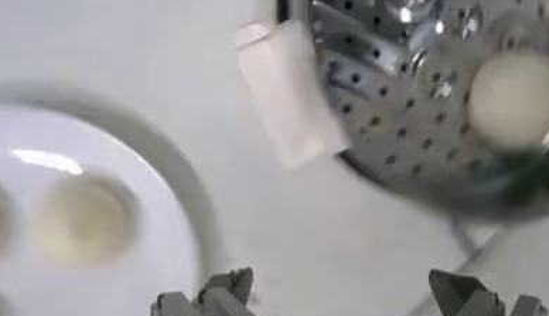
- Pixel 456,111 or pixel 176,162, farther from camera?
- Pixel 176,162
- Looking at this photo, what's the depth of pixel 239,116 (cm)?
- Roughly 47.9 cm
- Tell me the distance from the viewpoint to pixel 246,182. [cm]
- Roughly 48.5 cm
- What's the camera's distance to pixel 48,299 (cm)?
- Roughly 45.3 cm
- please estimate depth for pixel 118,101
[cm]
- Roughly 45.5 cm
